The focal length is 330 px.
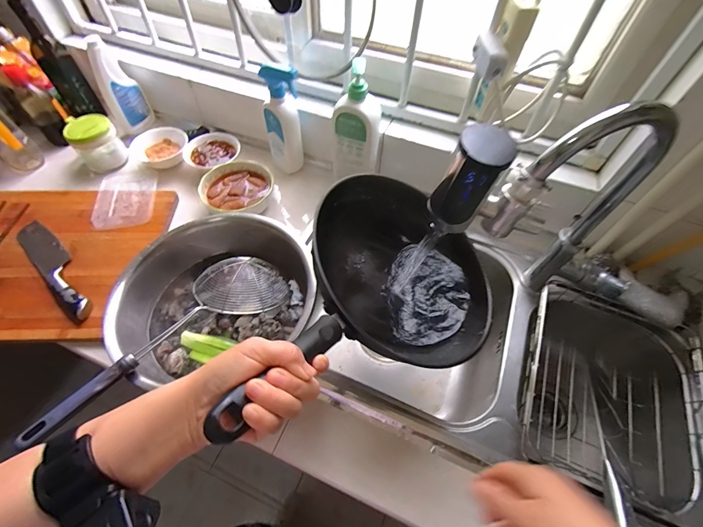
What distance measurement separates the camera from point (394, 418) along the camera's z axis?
19.56 inches

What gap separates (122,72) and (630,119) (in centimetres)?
105.2

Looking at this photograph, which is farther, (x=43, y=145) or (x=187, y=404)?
(x=43, y=145)

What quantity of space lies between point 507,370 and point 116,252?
2.449 ft

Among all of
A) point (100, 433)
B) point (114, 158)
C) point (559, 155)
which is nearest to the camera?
point (100, 433)

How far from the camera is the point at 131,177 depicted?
76.5cm

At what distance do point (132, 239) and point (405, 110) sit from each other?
2.039 ft

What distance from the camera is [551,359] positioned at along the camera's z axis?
0.612 meters

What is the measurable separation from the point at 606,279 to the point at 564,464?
0.297m

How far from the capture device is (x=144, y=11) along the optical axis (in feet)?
2.628

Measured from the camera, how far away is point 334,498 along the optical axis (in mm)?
1057

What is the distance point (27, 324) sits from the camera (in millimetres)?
550

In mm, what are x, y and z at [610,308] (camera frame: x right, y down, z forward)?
(462, 80, 590)

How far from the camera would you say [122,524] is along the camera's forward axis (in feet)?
0.673

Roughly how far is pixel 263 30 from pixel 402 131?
40.6cm

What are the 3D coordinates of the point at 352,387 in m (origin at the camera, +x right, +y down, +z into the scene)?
(0.001, 0.196, 0.522)

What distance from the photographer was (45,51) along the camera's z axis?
805 mm

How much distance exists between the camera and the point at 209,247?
1.921ft

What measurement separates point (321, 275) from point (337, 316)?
5.8 centimetres

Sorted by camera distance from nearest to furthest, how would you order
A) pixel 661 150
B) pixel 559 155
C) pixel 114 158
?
pixel 559 155, pixel 661 150, pixel 114 158

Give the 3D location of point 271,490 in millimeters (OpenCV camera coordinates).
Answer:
(-259, 734, 1066)

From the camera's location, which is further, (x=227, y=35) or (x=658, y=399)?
(x=227, y=35)
